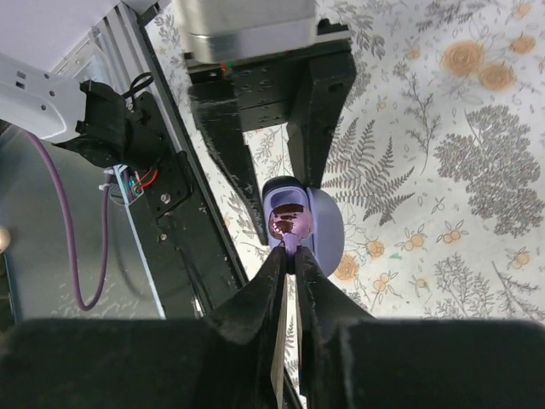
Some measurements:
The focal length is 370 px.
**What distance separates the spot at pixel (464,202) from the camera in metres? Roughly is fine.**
0.35

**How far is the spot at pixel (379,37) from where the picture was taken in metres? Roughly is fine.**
0.43

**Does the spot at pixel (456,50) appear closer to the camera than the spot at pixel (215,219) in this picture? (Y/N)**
Y

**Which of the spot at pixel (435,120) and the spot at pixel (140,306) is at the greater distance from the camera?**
spot at pixel (140,306)

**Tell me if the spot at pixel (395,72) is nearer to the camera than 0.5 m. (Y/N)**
Y

